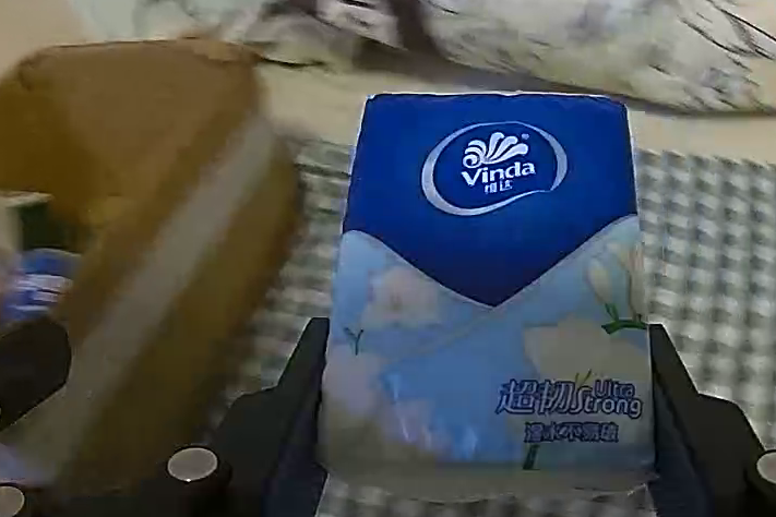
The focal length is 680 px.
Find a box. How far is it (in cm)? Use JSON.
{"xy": [181, 181], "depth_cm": 32.0}
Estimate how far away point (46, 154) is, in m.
0.452
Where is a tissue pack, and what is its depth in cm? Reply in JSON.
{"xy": [490, 358], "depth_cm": 9.8}
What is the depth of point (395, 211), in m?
0.112
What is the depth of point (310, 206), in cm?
47.7
